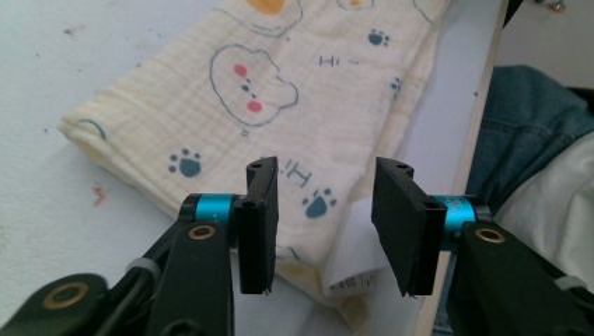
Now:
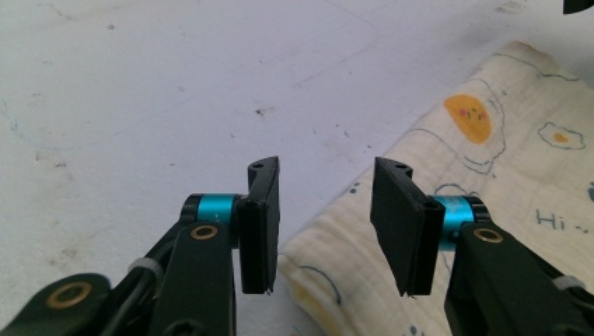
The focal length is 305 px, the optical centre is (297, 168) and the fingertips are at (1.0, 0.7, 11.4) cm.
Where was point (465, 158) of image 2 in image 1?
[253, 25]
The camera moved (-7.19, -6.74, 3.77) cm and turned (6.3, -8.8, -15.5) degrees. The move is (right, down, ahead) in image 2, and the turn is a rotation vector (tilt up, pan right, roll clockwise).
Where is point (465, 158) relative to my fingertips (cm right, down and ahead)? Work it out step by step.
Same point in image 1: (253, 25)
Lens distortion: small
Without the rotation = (253, 25) rotated by (-6.3, 8.8, 15.5) degrees = (334, 64)
Disparity in x = 334 − 465 = -131 px
Pixels from centre = 334 − 297 = 37 px
Depth = (focal length × move right − pixels from centre × move ahead) / disparity = (305 × (-7.19) − 37 × 3.77) / (-131) = (-2192.95 − 139.49) / (-131) = -2332.44 / (-131) = 17.8 cm
Right of the camera = (x − centre x) × depth / focal length = (465 − 297) × 17.8 / 305 = 9.8 cm
Down from the camera = (y − centre y) × depth / focal length = (158 − 168) × 17.8 / 305 = -0.6 cm
Offset = (right, down, depth) − fingertips = (9.8, -0.6, 17.8) − (1.0, 0.7, 11.4) = (8.8, -1.3, 6.4) cm
Between the fingers? no
